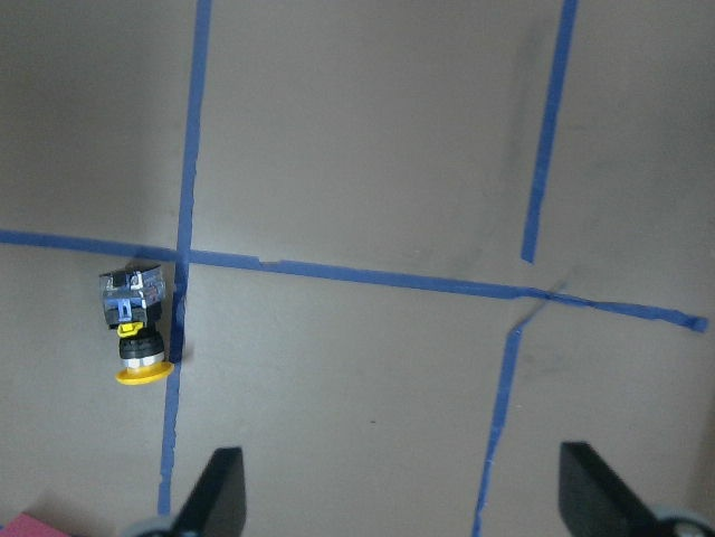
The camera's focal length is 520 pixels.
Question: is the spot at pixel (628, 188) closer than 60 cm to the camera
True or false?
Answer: True

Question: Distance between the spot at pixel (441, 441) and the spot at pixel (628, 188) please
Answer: 22.2 cm

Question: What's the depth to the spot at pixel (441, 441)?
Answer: 38.3 cm

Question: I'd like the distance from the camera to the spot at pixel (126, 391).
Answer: 38.4 cm

